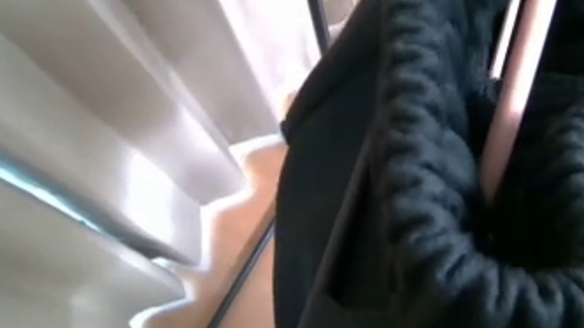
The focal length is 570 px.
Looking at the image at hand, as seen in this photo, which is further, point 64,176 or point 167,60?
point 167,60

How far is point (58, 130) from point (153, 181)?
0.308 m

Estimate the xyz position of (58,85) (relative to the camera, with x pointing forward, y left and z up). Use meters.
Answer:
(0.884, 0.325, 0.113)

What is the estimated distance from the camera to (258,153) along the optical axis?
4.895ft

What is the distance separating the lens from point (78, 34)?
0.802 meters

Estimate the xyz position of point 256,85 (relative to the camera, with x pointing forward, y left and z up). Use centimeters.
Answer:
(127.2, 7.1, 17.1)

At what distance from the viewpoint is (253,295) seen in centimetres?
135.5

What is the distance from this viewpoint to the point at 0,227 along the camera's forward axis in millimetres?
838

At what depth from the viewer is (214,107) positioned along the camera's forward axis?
51.29 inches

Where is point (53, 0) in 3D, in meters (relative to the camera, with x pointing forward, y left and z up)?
(0.741, 0.279, 0.195)

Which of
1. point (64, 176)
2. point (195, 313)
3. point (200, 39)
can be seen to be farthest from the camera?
point (195, 313)

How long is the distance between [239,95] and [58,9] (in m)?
0.556

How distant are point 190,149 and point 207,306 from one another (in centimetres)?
40.2

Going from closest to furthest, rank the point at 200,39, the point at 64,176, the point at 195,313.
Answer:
the point at 64,176 < the point at 200,39 < the point at 195,313

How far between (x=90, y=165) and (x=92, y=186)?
33 mm

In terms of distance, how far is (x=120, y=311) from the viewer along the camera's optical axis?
1.270m

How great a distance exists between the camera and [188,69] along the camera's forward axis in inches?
45.49

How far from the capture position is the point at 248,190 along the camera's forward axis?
1.459 m

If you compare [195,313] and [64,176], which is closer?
[64,176]

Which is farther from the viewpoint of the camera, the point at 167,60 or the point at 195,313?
the point at 195,313

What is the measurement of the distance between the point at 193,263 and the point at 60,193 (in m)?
0.500

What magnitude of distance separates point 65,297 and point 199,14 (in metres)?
0.542

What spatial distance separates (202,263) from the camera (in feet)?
4.620
